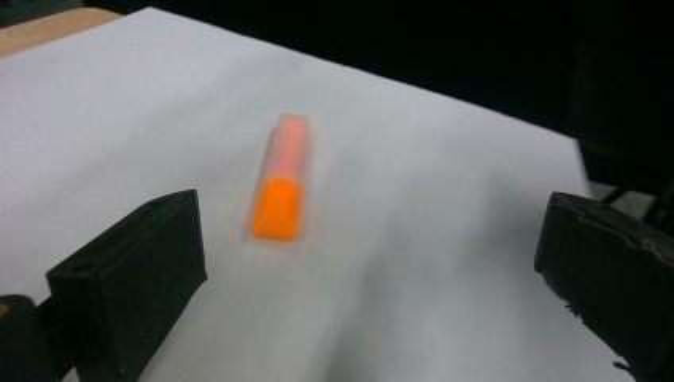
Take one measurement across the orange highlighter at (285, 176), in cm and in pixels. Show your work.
Real span: about 2.6 cm
Edge pixels: (262, 174), (302, 179)
Span in the image = sqrt((302 - 262)^2 + (179 - 174)^2) = 40 px
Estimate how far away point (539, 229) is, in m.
0.244
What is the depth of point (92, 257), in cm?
6.0
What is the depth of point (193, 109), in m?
0.283
